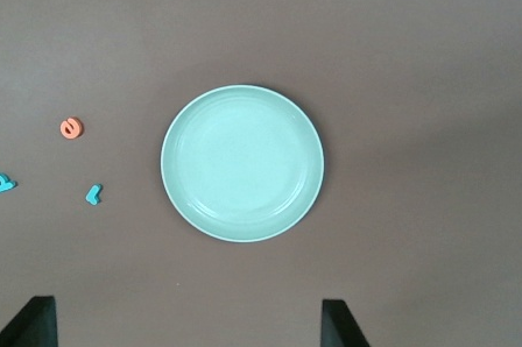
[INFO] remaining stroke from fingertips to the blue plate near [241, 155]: 40.9 cm.
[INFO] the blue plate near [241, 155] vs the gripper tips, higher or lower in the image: Higher.
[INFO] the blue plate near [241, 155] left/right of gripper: Right.
